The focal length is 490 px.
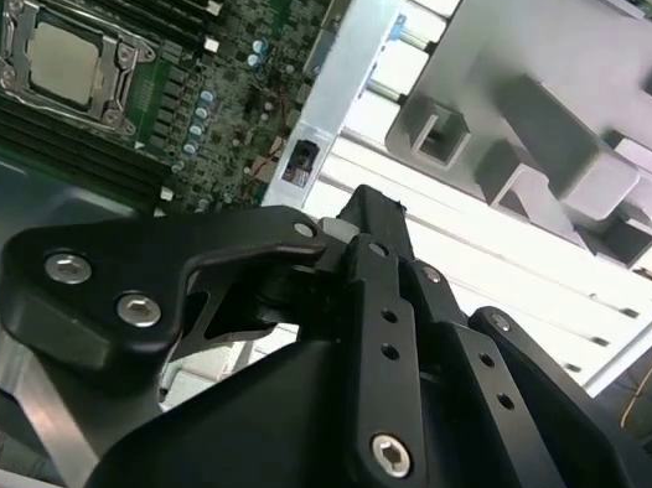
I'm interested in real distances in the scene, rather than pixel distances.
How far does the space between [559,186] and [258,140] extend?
0.205 m

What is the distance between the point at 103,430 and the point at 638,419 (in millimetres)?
2034

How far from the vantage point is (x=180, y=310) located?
0.255ft

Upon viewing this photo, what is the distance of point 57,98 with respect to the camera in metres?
0.336

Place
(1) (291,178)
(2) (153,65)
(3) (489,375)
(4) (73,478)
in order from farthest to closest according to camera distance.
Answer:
(2) (153,65)
(1) (291,178)
(3) (489,375)
(4) (73,478)

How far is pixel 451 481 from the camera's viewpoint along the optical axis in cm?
7.3

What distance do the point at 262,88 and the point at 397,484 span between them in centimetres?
30.4

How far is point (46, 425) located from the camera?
0.072m

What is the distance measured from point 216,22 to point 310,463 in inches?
11.54

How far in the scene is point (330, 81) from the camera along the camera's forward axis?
0.177 m

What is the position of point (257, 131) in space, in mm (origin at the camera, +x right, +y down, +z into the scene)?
(-48, -79, 345)

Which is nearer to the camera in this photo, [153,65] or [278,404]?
[278,404]

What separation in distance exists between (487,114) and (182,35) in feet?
0.694

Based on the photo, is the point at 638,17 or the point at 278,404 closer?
the point at 278,404

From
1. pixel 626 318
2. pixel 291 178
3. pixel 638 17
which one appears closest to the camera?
pixel 291 178

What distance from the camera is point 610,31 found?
30.7 cm

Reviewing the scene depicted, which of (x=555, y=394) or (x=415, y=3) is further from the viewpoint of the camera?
(x=415, y=3)

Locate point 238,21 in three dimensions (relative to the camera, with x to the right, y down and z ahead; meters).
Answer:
(-0.054, -0.139, 0.305)

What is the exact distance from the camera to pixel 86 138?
0.355 metres

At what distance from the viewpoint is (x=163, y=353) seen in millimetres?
72

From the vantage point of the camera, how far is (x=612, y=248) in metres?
0.375

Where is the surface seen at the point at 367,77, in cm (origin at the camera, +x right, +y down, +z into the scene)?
(1.5, -6.0, 17.6)

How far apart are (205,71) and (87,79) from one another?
79mm
